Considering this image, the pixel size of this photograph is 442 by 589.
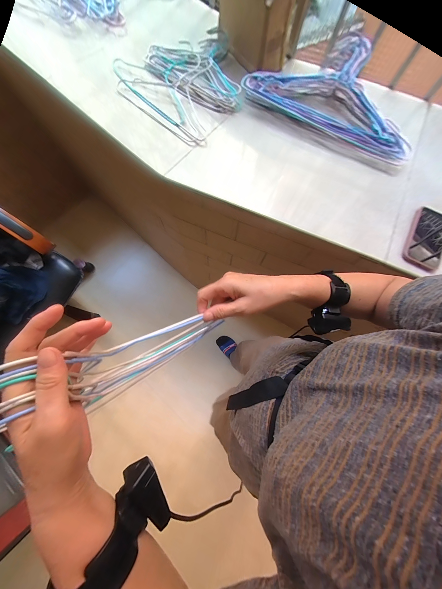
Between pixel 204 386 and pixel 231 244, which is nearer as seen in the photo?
pixel 231 244

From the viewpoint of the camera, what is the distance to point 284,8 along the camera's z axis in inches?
16.18

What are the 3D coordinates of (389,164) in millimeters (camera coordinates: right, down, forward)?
(411, -317, 517)

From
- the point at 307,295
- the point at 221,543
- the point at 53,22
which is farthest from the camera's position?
the point at 221,543

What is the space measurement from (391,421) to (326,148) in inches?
23.78

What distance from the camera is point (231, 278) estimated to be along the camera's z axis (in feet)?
1.001

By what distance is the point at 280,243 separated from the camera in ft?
1.859

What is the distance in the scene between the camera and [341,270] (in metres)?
0.561

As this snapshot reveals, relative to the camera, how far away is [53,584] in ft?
0.548

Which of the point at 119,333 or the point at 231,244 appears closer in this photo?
the point at 231,244

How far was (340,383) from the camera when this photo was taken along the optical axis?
249mm

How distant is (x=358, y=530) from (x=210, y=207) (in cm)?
54.8

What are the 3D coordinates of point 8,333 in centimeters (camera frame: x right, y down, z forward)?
(-84.2, 15.3, 83.6)

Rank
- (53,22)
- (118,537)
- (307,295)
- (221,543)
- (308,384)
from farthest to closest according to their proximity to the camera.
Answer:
(221,543) > (53,22) > (307,295) > (308,384) > (118,537)

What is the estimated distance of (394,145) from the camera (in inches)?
19.55

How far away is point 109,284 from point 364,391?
1.416 meters

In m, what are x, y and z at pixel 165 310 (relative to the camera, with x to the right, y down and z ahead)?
(-0.330, 0.092, 1.249)

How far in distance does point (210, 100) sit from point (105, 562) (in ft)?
2.635

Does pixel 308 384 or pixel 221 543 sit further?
pixel 221 543

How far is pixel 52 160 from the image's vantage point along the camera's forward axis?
107.1 cm

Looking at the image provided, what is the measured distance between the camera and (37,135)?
976 mm

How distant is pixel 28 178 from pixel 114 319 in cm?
85.1

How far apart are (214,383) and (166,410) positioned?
306mm
